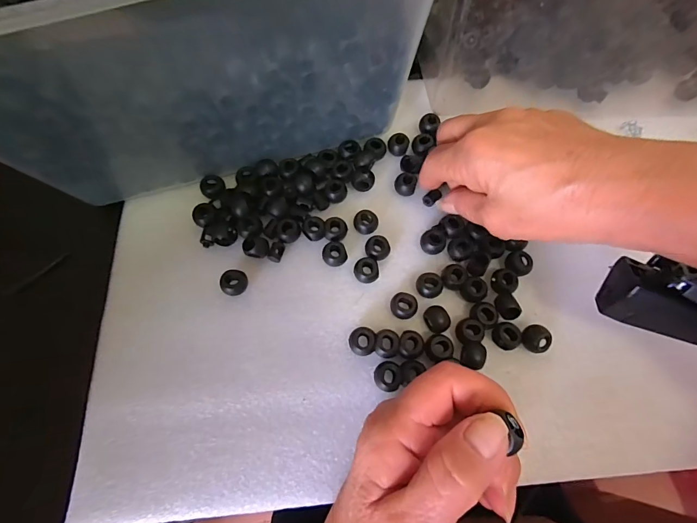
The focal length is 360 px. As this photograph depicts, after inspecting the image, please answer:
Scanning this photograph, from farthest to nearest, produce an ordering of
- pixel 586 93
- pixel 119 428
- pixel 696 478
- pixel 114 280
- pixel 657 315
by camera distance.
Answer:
pixel 696 478 > pixel 586 93 > pixel 114 280 > pixel 119 428 > pixel 657 315

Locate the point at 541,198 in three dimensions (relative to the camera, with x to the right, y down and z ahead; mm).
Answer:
(102, -33, 189)

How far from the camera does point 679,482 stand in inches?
47.31

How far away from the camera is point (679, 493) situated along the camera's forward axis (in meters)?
1.207

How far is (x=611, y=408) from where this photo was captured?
0.246 metres

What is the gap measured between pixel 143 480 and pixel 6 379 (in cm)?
41.8

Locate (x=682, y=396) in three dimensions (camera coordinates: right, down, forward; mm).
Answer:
(234, 95, 253)

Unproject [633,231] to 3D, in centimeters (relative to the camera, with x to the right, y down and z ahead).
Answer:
(13.6, -1.4, 17.2)

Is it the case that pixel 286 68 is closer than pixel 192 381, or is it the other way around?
pixel 286 68

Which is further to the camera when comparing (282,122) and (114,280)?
(114,280)

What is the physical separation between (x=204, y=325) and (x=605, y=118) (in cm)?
40.0

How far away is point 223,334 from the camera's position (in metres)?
0.262

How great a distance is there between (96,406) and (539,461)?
30.2 centimetres

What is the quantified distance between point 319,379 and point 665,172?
0.720 feet

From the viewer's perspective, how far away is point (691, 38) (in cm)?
39.6

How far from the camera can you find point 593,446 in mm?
234

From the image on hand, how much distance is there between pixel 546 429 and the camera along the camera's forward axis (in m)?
0.235

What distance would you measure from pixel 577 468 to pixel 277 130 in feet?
1.009

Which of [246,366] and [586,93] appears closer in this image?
[246,366]

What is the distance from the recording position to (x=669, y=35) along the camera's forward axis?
39.5 centimetres

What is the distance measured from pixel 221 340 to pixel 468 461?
0.604ft

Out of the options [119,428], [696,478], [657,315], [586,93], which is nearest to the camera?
[657,315]

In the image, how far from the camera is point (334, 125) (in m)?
0.286
